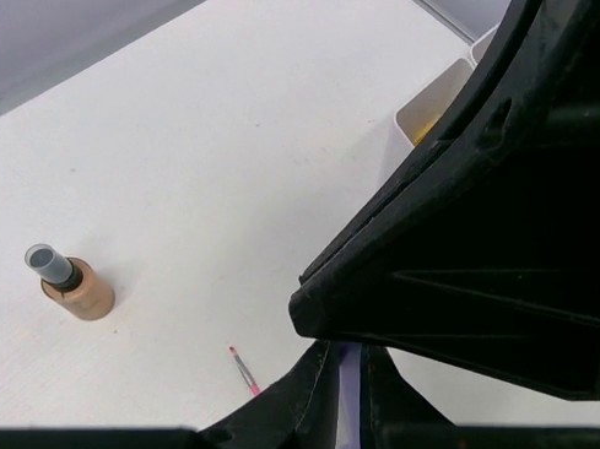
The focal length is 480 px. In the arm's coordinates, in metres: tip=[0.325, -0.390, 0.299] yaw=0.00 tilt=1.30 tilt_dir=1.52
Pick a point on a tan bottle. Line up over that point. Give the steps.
Tan bottle: at (73, 285)
Where the gripper would land: (350, 347)
Gap right in the picture ~ -0.179 m
Gap up in the picture ~ 0.102 m
Picture right, in the arm's axes = (cos(yaw), sin(yaw)) = (cos(0.00), sin(0.00)) = (1.000, 0.000)
Picture up, in the arm's axes = (-sin(yaw), cos(yaw)) = (0.000, 1.000)
Move = gap right * picture right + gap up * picture up = -0.179 * (1.000, 0.000) + 0.102 * (0.000, 1.000) = (-0.179, 0.102) m
New position = tip + move = (0.325, -0.390) + (-0.179, 0.102) = (0.146, -0.288) m
Distance to move = sqrt((-0.179)**2 + 0.102**2) = 0.206 m
Lined up before the move (within 0.02 m)? 0.206 >= 0.02, so no
